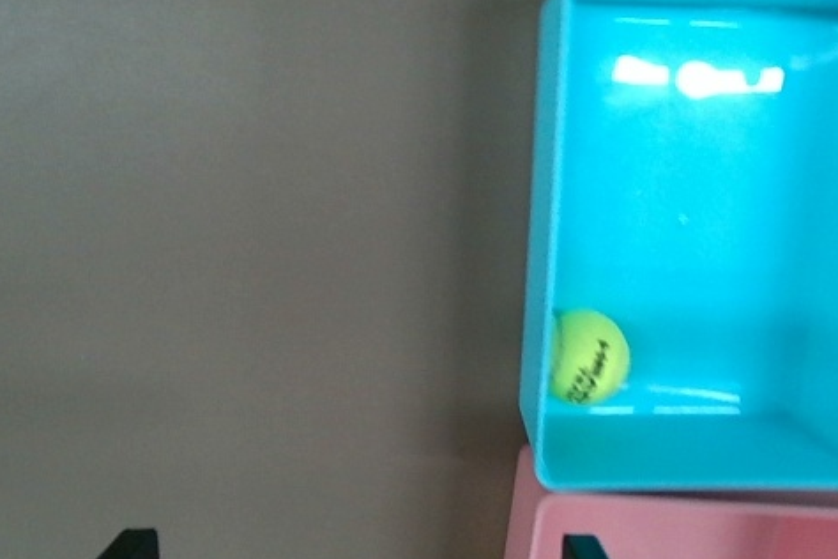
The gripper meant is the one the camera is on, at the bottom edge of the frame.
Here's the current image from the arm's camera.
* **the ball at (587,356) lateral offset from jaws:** Right: 13 centimeters.
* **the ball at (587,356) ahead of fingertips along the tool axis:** 30 centimeters.
